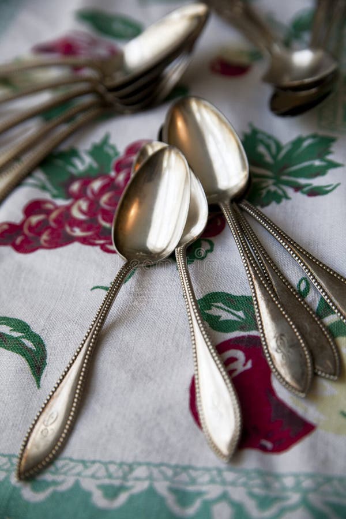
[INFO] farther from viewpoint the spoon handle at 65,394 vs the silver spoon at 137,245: the silver spoon
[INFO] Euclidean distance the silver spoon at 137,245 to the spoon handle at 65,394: 6.5 cm
